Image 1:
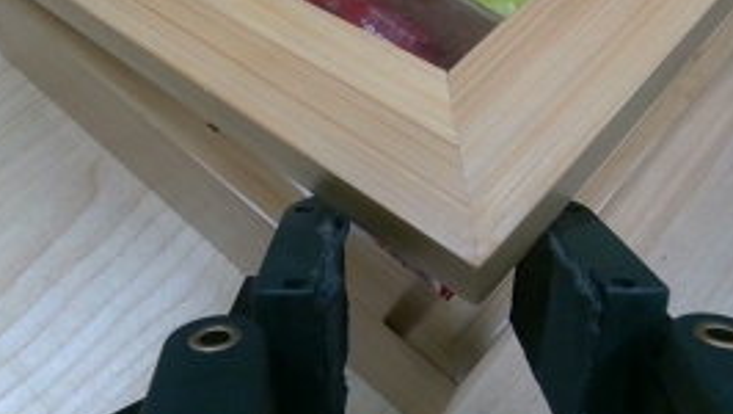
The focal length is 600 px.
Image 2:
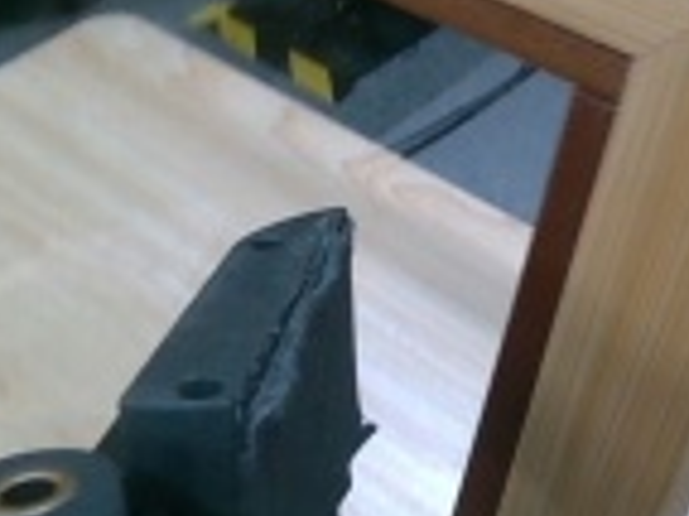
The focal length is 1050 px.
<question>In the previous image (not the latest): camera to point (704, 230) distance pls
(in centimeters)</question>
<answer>20.8</answer>
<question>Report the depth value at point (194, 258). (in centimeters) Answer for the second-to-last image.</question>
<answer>20.6</answer>
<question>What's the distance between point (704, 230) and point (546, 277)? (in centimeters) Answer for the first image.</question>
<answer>15.0</answer>
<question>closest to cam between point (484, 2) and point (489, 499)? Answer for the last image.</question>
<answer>point (484, 2)</answer>
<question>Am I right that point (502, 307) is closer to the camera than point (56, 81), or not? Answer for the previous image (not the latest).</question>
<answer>Yes.</answer>
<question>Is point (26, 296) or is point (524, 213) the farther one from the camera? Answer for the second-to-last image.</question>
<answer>point (26, 296)</answer>
